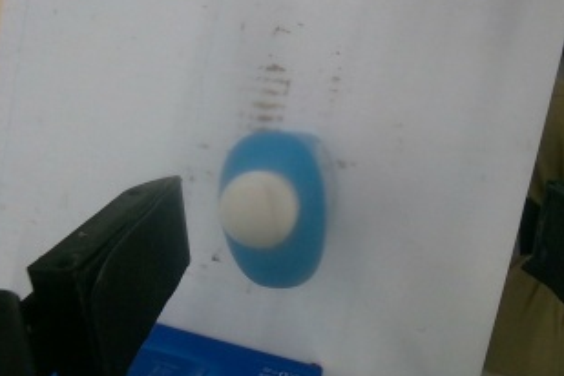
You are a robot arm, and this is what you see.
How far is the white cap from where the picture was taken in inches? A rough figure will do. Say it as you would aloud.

Six inches.

